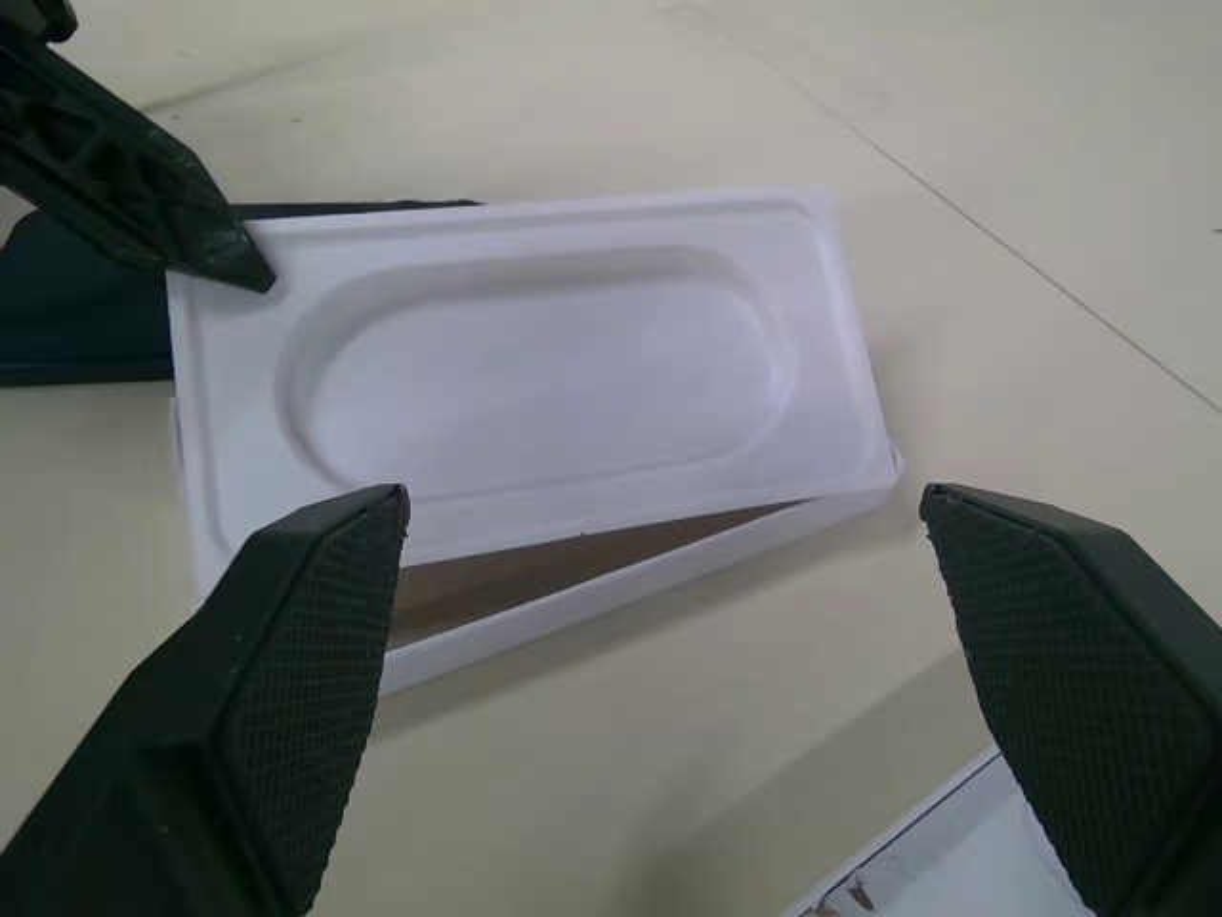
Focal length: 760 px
width of the insert: 7.8 cm.
est. length of the insert: 16.4 cm.
distance from camera to the insert: 17.9 cm.
